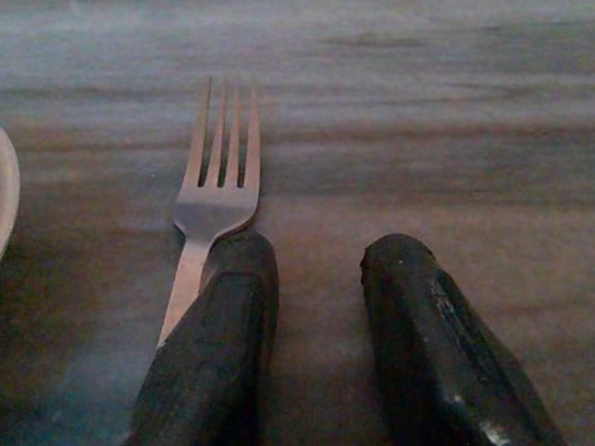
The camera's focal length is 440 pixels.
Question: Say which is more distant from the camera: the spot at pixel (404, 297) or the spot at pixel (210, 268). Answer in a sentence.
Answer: I'd go with the spot at pixel (210, 268).

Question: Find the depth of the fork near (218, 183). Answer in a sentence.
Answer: It's roughly 0.129 m from the lens.

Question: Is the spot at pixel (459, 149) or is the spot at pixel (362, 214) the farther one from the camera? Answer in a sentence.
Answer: The farther one is the spot at pixel (459, 149).

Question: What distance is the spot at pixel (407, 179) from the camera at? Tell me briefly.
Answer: Around 0.136 m.

